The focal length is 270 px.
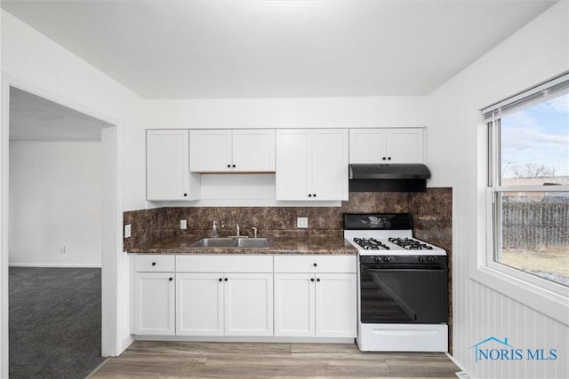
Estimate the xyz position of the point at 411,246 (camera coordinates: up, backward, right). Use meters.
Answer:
(-0.53, -2.51, 1.17)

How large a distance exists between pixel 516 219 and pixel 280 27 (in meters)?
2.02

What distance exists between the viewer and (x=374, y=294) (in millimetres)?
2375

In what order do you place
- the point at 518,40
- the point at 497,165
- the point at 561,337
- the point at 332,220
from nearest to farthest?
the point at 561,337 → the point at 518,40 → the point at 497,165 → the point at 332,220

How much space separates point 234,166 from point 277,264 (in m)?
1.12

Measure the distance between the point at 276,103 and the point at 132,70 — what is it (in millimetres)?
1342

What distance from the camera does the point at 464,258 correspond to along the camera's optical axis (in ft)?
7.15

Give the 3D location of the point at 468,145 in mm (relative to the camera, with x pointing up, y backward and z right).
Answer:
(350, -2139, 1451)

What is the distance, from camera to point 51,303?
11.3ft

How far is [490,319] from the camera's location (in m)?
1.92

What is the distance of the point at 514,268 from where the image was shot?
1.85 metres

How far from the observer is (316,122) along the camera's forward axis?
288 centimetres

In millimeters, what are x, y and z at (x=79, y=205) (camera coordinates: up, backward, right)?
(-289, -4910, -3701)

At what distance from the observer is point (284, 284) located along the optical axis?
2.49 meters

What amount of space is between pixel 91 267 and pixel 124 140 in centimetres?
362

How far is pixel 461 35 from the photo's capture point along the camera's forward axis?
175 cm

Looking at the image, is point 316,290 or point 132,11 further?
point 316,290

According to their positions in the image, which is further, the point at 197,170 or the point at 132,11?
the point at 197,170

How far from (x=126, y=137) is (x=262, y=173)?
1421 mm

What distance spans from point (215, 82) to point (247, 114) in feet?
1.64

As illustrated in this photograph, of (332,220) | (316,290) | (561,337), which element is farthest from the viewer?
(332,220)

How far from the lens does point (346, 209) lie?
3152 mm

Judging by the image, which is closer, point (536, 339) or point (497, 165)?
point (536, 339)
